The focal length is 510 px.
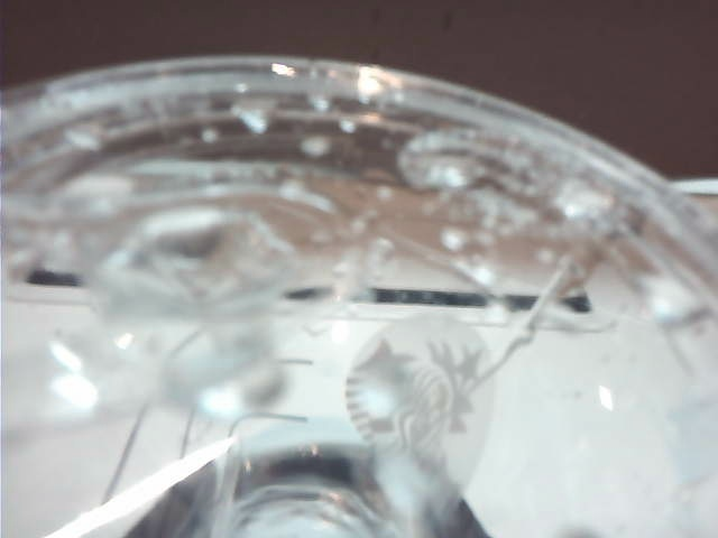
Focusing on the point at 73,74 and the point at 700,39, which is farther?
the point at 73,74

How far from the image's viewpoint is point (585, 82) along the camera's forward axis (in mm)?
358

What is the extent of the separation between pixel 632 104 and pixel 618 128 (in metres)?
0.019

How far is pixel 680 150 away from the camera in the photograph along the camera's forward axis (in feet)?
1.278

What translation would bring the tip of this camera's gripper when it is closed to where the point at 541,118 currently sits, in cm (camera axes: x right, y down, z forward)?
(13.7, -15.1, 28.3)

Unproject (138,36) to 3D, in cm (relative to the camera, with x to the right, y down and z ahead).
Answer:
(-16.1, -16.4, 35.8)

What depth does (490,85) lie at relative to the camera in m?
0.364

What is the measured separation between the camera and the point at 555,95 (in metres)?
0.366

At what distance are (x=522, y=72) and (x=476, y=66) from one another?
32mm

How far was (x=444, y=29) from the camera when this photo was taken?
13.36 inches

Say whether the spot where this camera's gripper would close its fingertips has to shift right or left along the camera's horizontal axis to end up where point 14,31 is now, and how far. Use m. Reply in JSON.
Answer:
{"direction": "left", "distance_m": 0.243}

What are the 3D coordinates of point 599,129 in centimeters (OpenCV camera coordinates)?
(17.2, -10.5, 38.2)

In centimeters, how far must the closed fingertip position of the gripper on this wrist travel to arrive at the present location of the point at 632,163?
39.3

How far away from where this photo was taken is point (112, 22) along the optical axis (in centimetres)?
35.2

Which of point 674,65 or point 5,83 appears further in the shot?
point 5,83

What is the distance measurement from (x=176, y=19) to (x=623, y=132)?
329 millimetres

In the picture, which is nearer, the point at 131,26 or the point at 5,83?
the point at 131,26

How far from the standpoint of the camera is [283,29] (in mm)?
347

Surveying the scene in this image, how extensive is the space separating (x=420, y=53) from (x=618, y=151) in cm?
17.3

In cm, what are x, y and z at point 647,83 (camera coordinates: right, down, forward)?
(19.4, -13.0, 35.5)

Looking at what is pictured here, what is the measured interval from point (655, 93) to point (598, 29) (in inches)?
2.65

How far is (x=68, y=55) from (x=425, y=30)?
0.257 metres

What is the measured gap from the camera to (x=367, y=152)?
48.0 centimetres

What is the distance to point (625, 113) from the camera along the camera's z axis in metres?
0.372
